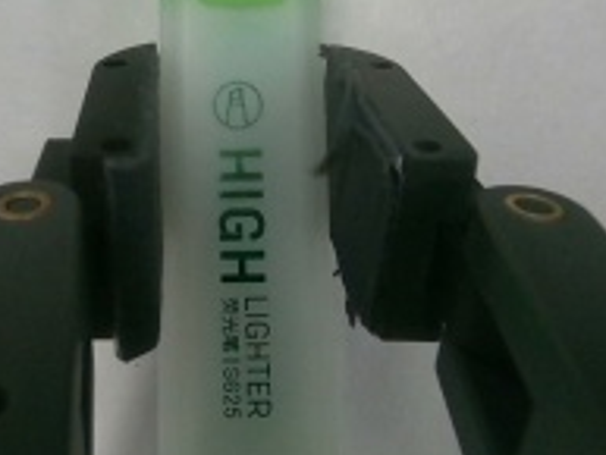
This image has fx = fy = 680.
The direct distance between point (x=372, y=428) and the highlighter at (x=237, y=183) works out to six centimetres.
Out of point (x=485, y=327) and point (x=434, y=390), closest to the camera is point (x=485, y=327).
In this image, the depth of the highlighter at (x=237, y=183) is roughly nine centimetres.
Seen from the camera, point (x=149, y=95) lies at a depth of nine centimetres.
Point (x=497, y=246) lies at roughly seven centimetres from the camera.
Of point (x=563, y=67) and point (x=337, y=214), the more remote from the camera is point (x=563, y=67).
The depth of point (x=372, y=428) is twelve centimetres.
